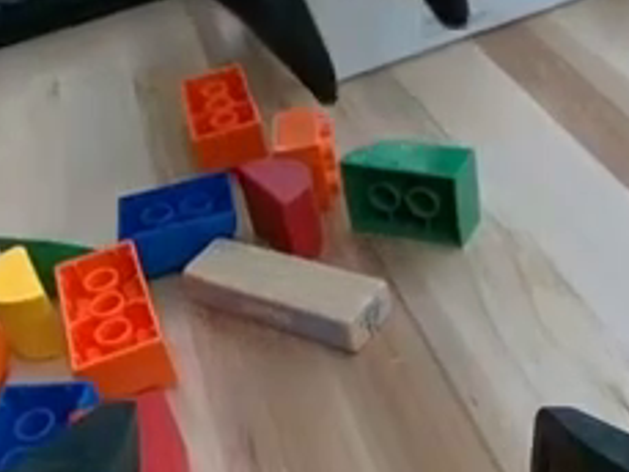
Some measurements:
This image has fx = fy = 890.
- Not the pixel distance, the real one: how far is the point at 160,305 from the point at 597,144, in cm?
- Looks like 19.0 cm.
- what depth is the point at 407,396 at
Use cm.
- Close to 28.5 cm.
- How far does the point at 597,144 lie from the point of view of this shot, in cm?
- Estimated at 37.8 cm.
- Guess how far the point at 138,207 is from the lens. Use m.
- Looks like 0.368 m.
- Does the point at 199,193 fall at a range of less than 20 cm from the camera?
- no
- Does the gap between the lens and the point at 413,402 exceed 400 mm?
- no
